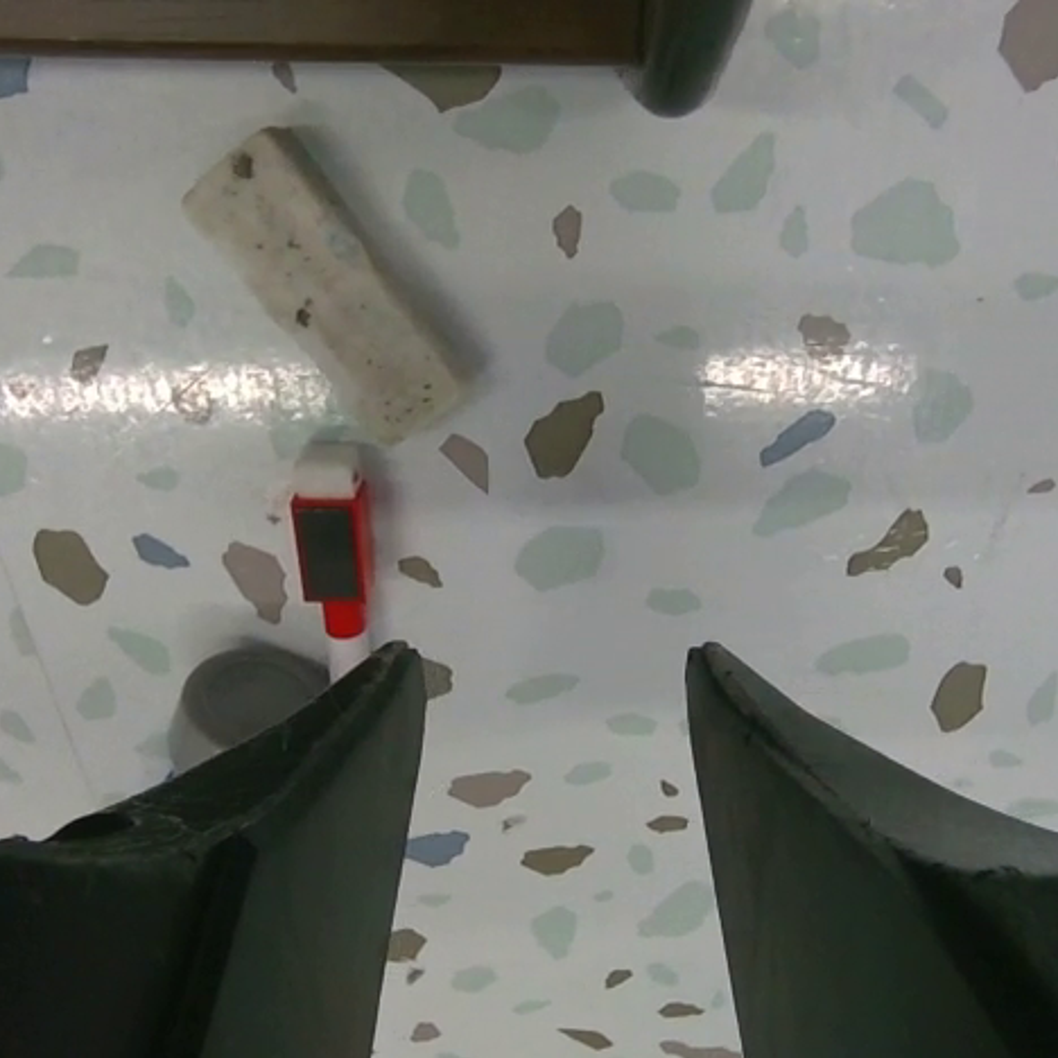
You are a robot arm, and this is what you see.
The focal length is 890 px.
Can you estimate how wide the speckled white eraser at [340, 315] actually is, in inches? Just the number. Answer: 0.8
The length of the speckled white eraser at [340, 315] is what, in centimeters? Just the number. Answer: 5.3
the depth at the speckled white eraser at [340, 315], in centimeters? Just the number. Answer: 15.3
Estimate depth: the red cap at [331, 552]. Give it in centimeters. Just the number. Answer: 17.7
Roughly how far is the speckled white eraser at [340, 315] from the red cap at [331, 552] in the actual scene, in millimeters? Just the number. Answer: 48
